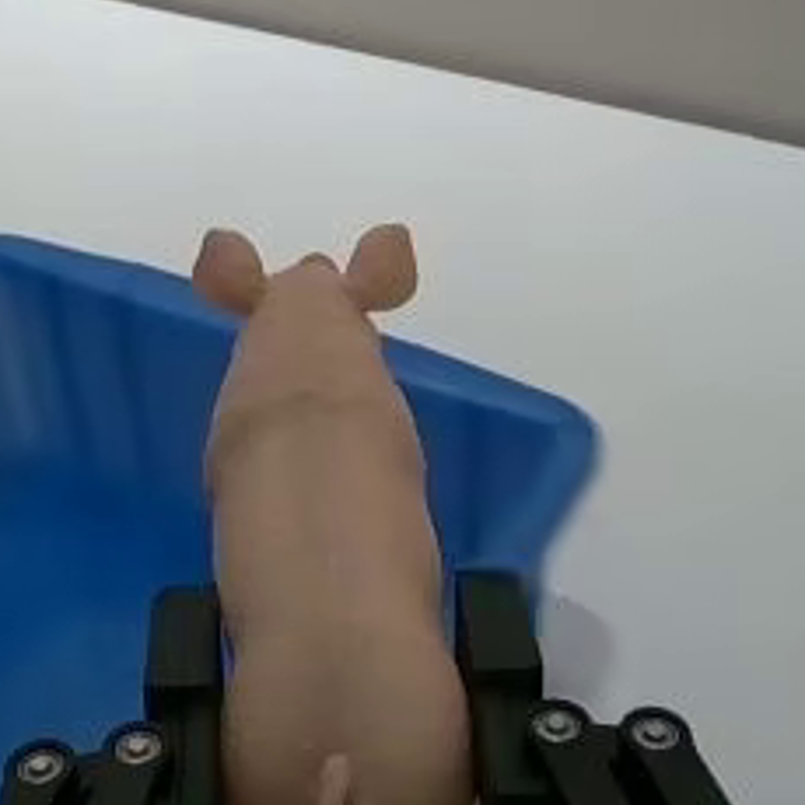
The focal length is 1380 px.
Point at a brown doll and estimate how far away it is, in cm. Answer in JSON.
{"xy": [348, 708], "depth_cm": 14.9}
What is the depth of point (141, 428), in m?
0.36
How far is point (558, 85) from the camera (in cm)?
55.2
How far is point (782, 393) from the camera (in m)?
0.40
